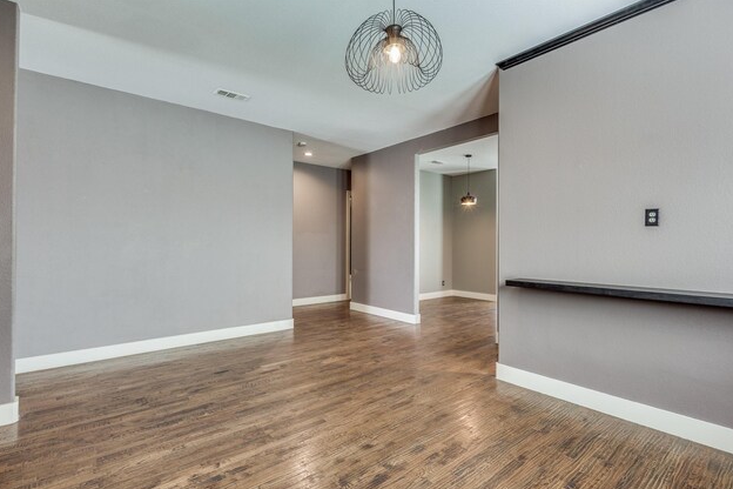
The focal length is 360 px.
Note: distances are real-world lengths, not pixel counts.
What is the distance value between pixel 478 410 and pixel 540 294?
1.06m

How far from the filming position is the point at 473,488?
5.77ft

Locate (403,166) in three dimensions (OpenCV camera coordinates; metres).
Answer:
(0.57, -1.21, 5.59)

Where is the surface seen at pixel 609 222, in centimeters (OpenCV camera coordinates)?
(172, -15, 255)

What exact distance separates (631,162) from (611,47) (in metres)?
0.85

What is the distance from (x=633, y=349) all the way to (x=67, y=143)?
5161 mm

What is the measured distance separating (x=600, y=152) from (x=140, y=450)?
358 cm

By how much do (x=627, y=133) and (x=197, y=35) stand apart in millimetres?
3223

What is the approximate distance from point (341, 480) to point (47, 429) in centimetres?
200

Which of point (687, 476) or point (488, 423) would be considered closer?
point (687, 476)

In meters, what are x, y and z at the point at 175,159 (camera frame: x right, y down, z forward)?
(-2.20, -0.98, 4.16)

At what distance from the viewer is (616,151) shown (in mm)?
2528

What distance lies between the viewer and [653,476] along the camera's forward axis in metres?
1.86

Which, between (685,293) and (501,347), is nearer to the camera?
(685,293)

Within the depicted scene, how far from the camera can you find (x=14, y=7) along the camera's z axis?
241 cm

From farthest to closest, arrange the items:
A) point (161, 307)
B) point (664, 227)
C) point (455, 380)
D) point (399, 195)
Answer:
point (399, 195) → point (161, 307) → point (455, 380) → point (664, 227)

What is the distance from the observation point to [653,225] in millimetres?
2355

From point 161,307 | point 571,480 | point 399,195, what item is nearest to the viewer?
point 571,480

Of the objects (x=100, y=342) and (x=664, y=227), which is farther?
(x=100, y=342)

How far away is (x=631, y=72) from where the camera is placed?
2.47m

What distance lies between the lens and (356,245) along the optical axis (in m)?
6.49

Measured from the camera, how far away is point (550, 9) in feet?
8.01

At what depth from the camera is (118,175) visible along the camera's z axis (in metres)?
3.80
